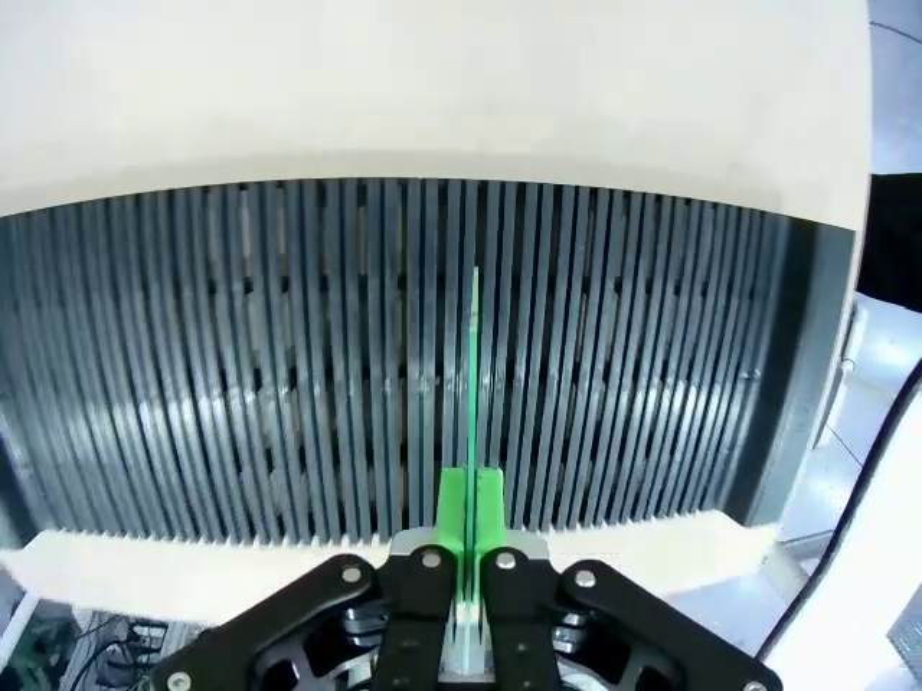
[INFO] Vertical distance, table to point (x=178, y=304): 19 millimeters
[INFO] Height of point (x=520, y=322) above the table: 22 millimeters
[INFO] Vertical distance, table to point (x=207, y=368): 19 millimeters
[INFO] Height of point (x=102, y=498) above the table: 22 millimeters
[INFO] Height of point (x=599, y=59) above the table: 0 millimeters
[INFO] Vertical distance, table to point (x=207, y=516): 19 millimeters
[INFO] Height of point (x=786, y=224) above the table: 26 millimeters
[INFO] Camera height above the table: 227 millimeters
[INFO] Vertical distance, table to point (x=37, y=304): 20 millimeters
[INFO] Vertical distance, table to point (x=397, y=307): 21 millimeters
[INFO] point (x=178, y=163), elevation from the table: 0 millimeters
